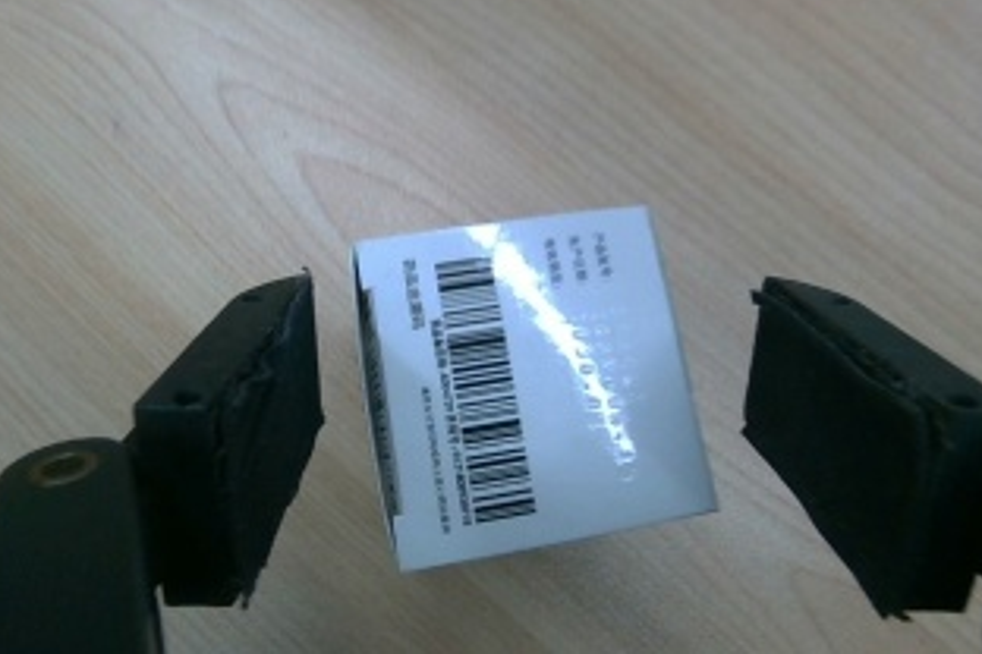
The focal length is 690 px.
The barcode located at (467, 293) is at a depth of 11 cm.
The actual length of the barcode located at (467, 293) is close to 4 cm.
